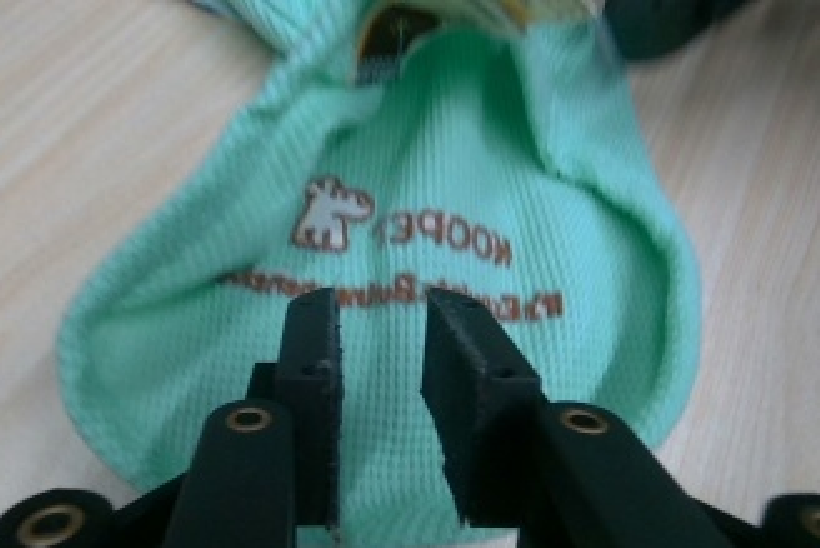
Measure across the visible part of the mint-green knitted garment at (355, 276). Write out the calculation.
Actual size ≈ 14.9 cm
Opposite edges: (116, 251), (698, 313)
Size in pixels = sqrt((698 - 116)^2 + (313 - 251)^2) = 585 px
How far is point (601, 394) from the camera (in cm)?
13.5
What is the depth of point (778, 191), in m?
0.170
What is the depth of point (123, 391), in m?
0.113
